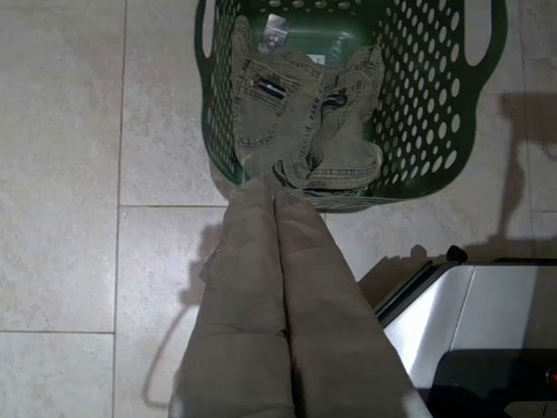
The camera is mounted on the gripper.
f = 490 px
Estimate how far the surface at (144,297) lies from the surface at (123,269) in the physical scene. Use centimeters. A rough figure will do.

6

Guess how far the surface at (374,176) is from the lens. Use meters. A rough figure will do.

0.70

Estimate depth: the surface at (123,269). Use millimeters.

776

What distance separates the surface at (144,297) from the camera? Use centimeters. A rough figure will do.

77

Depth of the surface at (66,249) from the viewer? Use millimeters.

775

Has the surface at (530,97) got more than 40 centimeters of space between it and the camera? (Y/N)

Y

